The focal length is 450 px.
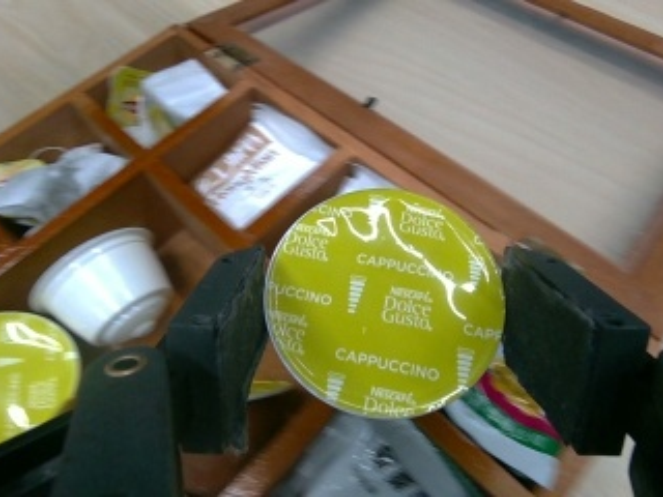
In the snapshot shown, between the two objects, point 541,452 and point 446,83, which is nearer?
point 541,452

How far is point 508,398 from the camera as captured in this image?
0.450ft

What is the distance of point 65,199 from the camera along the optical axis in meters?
0.194

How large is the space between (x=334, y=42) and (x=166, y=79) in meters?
0.123

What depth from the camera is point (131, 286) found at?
0.177 m

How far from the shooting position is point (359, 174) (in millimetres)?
183

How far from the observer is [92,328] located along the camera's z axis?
175 millimetres

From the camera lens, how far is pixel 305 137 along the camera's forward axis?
19.9 centimetres

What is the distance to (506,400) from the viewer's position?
137 mm

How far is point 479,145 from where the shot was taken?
244 mm

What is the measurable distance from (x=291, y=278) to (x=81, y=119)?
0.180 metres

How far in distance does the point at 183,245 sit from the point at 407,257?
0.532 ft

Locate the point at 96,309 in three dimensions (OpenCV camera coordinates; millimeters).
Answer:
(-89, 23, 173)

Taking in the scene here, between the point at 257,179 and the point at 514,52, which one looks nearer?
the point at 257,179

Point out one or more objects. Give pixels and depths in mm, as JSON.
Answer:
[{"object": "coffee capsule", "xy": [382, 303], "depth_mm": 89}, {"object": "white capsule", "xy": [106, 282], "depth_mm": 174}]

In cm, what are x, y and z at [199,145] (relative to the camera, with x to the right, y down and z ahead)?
(-5.9, -4.6, 20.4)

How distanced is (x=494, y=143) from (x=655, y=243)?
0.339 ft

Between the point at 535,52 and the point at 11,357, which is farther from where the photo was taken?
the point at 535,52
